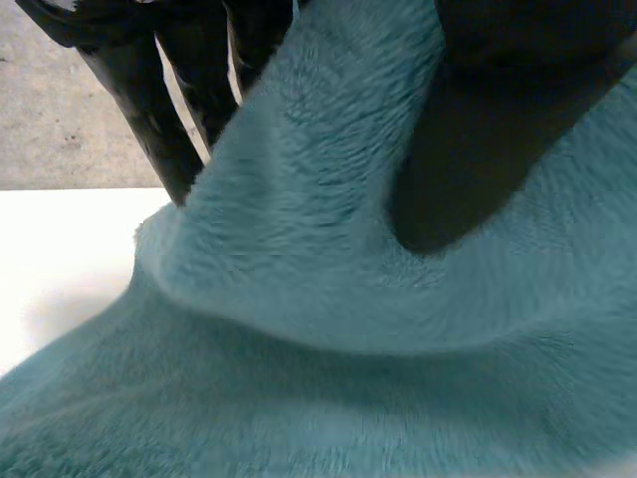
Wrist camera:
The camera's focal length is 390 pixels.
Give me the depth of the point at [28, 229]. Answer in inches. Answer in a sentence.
From the viewpoint of this photo, the point at [28, 229] is 15.6 inches away.

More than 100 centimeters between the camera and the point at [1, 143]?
no

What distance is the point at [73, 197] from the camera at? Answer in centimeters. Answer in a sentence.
The camera sees the point at [73, 197] at a depth of 54.5 centimeters.

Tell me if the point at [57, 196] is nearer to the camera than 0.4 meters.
no

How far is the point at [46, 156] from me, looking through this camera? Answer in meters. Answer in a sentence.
Seen from the camera, the point at [46, 156] lies at a depth of 0.556 meters.

